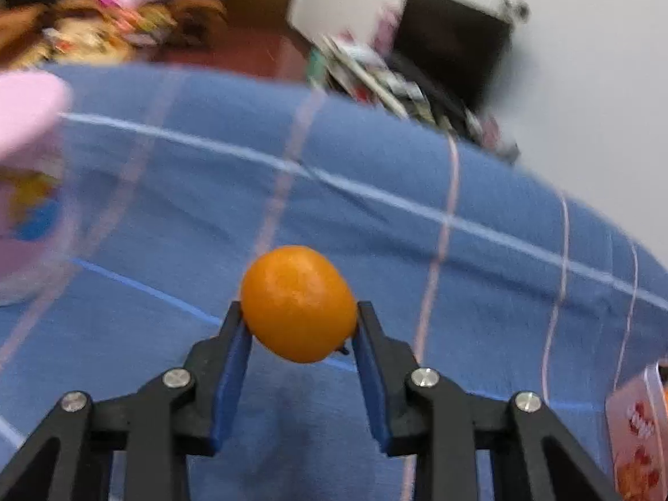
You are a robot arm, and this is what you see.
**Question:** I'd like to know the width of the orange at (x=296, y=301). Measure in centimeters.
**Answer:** 3.3 cm

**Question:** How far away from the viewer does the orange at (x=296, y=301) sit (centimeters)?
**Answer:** 10.0 cm

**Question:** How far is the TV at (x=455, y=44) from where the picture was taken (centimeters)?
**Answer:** 130.8 cm

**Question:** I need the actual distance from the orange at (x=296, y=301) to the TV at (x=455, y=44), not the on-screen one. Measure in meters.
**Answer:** 1.614 m

